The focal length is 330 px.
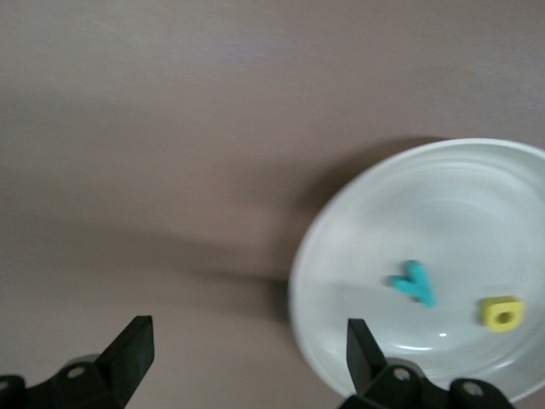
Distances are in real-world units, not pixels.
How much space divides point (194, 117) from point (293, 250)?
10.8cm

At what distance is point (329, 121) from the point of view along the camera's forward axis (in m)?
0.201

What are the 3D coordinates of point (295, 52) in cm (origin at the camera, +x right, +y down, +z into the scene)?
(1.2, -8.9, 19.1)

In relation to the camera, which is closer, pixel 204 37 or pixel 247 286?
pixel 204 37

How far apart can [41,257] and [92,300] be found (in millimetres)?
46

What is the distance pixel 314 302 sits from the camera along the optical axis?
22.3 centimetres

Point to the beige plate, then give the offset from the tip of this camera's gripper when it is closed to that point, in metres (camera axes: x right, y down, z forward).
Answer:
[444,205], offset (0.119, -0.060, 0.046)

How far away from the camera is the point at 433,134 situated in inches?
7.96

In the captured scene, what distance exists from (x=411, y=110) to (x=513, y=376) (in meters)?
0.200

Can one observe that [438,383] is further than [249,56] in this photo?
Yes

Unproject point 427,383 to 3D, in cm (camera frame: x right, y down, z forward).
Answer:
(4.9, 5.7, 10.5)

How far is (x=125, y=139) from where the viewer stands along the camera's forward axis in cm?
20.7

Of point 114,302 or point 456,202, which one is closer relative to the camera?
point 456,202

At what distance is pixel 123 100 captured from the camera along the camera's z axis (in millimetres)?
200

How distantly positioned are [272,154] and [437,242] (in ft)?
0.406

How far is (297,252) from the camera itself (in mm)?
227

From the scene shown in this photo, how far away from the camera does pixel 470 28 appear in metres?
0.185

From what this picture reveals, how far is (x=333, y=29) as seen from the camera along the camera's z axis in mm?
187
